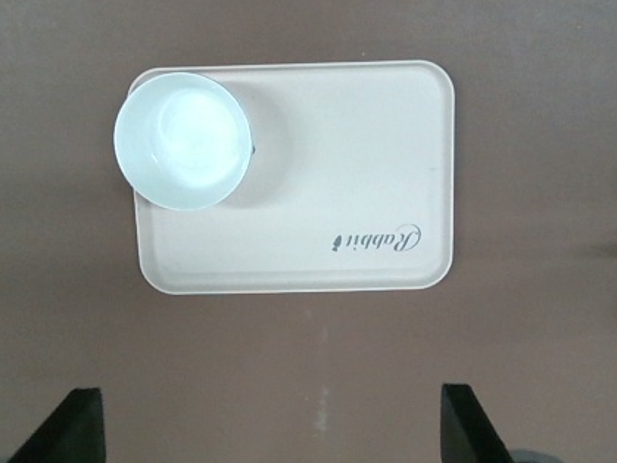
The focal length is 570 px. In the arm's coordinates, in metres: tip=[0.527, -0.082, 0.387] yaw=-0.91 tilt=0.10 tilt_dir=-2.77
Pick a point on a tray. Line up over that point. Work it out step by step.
Tray: pixel (335, 189)
Going straight down, the gripper lands at: (312, 170)
Offset right in the image ≈ 0.021 m
Offset up in the image ≈ -0.018 m
Image right, in the arm's axes = (cos(yaw), sin(yaw)) = (cos(-0.91), sin(-0.91)) = (0.614, -0.790)
Image up, in the arm's axes = (-sin(yaw), cos(yaw)) = (0.790, 0.614)
Move = offset right × image right + offset up × image up = 0.021 × (0.614, -0.790) + (-0.018) × (0.790, 0.614) = (-0.001, -0.028) m
Target = tip + move = (0.527, -0.082) + (-0.001, -0.028) = (0.526, -0.110) m
Length of the move = √((-0.001)² + (-0.028)²) = 0.028 m
Lined up already (within 0.02 m)? 0.028 ≥ 0.02, so no
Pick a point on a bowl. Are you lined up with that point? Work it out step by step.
Bowl: pixel (181, 137)
Going straight down, the gripper lands at: (312, 170)
Offset right in the image ≈ -0.121 m
Offset up in the image ≈ 0.035 m
Image right, in the arm's axes = (cos(yaw), sin(yaw)) = (cos(-0.91), sin(-0.91)) = (0.614, -0.790)
Image up, in the arm's axes = (-sin(yaw), cos(yaw)) = (0.790, 0.614)
Move = offset right × image right + offset up × image up = -0.121 × (0.614, -0.790) + 0.035 × (0.790, 0.614) = (-0.047, 0.117) m
Target = tip + move = (0.527, -0.082) + (-0.047, 0.117) = (0.480, 0.035) m
Length of the move = √((-0.047)² + 0.117²) = 0.126 m
Lined up (within 0.02 m)? 0.126 ≥ 0.02, so no
